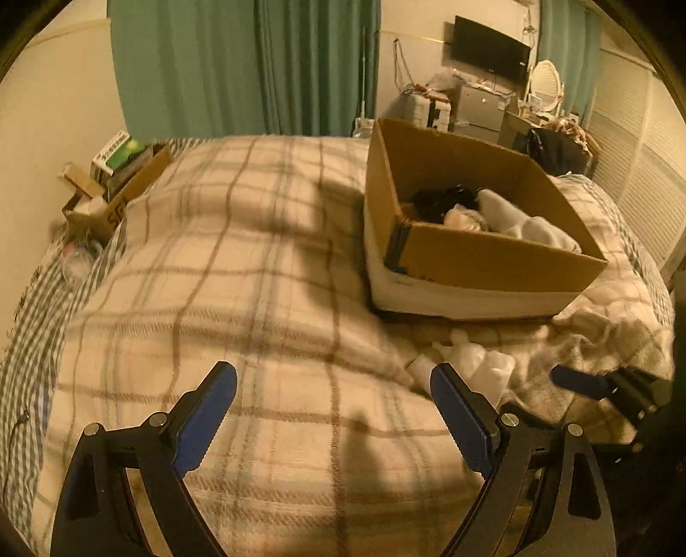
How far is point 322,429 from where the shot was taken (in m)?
0.121

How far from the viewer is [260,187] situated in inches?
9.06

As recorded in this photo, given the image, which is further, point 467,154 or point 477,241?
point 467,154

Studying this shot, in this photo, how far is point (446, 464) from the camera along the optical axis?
125 millimetres

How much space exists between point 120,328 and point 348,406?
151 millimetres

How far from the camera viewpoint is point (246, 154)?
0.271m

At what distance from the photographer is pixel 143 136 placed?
1.963 ft

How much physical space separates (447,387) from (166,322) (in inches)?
5.86

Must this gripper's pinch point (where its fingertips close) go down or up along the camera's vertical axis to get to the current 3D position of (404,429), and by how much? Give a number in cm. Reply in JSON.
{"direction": "down", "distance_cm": 5.0}

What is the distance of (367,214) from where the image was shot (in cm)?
22.1

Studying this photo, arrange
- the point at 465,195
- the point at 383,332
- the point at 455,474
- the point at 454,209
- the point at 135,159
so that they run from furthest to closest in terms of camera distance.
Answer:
the point at 135,159 > the point at 465,195 > the point at 454,209 > the point at 383,332 > the point at 455,474

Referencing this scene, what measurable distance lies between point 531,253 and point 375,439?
152 millimetres

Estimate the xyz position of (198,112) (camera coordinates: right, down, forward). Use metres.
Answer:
(-0.626, -0.841, 0.894)

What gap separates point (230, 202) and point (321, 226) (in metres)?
0.086

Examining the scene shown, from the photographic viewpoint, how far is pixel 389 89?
162.8 cm

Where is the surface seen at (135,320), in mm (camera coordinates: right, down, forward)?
(-125, 17, 133)

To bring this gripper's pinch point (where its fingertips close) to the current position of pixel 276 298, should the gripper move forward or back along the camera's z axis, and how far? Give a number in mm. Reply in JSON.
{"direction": "forward", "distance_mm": 33}

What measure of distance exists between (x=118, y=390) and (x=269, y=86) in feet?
7.484

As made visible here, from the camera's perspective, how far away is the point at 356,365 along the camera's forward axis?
0.164 metres

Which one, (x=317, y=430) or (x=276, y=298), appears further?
(x=276, y=298)

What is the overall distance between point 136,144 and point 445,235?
1.711 feet

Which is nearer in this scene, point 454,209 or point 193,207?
point 193,207

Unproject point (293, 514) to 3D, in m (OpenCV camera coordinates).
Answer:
(-0.017, 0.092, 0.080)

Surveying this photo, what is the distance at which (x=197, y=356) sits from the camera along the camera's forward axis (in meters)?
0.135

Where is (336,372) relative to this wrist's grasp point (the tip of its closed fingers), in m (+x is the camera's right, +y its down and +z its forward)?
(0.003, 0.013, 0.023)

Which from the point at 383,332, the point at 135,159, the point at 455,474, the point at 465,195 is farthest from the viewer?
the point at 135,159

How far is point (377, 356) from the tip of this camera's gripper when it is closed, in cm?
5.4
